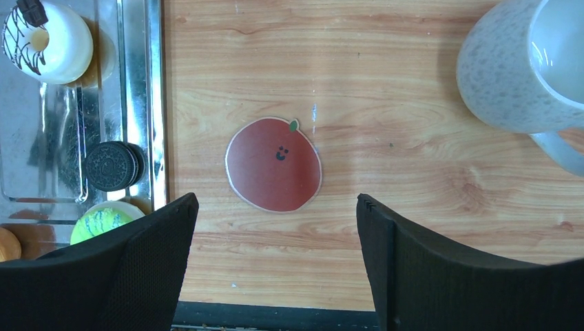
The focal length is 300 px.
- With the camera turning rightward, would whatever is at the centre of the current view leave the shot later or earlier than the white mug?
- Earlier
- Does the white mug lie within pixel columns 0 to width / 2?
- No
